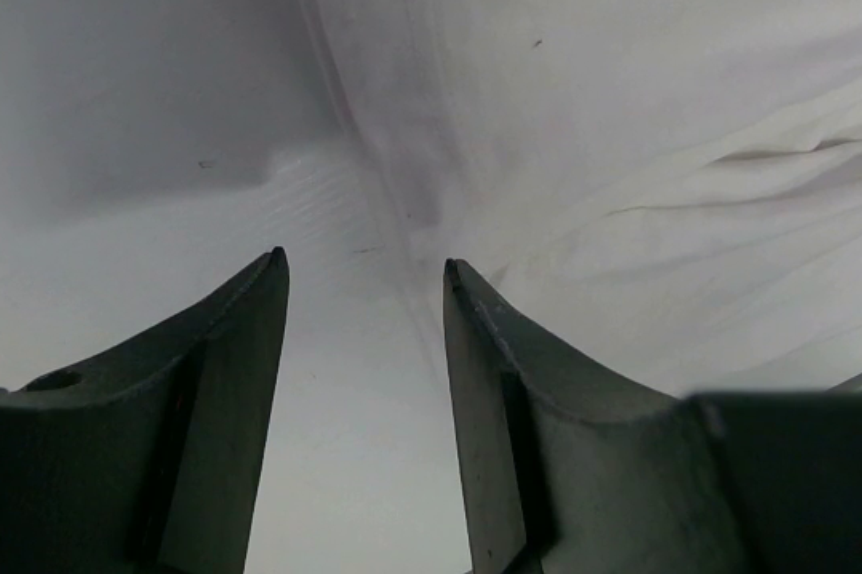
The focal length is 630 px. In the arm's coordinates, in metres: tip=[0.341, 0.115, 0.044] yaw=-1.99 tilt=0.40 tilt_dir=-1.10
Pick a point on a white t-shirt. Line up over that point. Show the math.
White t-shirt: at (610, 27)
Where the gripper would land: (338, 192)
Offset right in the picture: about 0.074 m
Offset up in the picture: about 0.044 m
Picture right, in the arm's axes = (cos(yaw), sin(yaw)) = (cos(-1.99), sin(-1.99)) = (-0.407, -0.913)
Picture up, in the arm's axes = (-sin(yaw), cos(yaw)) = (0.913, -0.407)
Move = offset right * picture right + offset up * picture up = 0.074 * (-0.407, -0.913) + 0.044 * (0.913, -0.407) = (0.010, -0.085) m
New position = tip + move = (0.341, 0.115) + (0.010, -0.085) = (0.351, 0.030) m
Distance to move = sqrt(0.010^2 + (-0.085)^2) = 0.086 m
Already lined up (within 0.02 m)? 0.086 >= 0.02, so no
